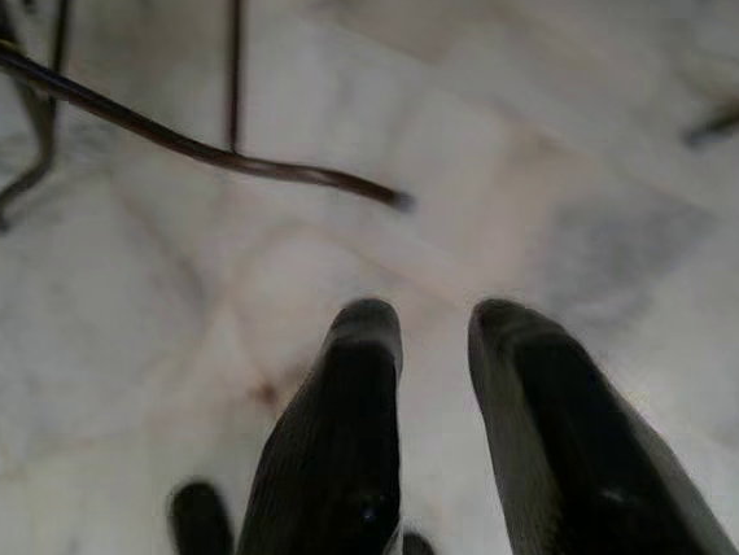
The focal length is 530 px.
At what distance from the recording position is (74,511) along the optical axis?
683mm

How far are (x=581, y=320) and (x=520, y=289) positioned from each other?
0.080 m

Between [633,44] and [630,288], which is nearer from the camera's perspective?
[630,288]

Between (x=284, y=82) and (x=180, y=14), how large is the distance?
245 millimetres

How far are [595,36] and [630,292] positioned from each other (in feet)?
1.487

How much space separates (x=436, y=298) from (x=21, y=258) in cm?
67.8

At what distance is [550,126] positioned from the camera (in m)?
0.808

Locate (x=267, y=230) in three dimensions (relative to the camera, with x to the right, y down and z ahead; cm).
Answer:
(-14.9, -6.8, 76.4)

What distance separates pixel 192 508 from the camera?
642 millimetres

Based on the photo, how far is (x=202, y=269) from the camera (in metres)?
0.768

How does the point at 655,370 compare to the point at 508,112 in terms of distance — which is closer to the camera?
the point at 655,370

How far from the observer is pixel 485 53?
0.840m

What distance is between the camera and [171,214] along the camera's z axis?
81.5 cm

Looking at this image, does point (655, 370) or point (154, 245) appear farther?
point (154, 245)

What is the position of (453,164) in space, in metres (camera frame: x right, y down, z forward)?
(0.123, -0.168, 0.784)

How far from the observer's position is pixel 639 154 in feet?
2.547

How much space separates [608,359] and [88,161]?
2.754ft

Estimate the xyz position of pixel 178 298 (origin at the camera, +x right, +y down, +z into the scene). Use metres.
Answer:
(-0.281, 0.032, 0.762)

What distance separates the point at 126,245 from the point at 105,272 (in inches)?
2.08

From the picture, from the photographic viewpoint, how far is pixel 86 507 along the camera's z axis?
68.1cm

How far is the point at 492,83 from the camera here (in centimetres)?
82.9
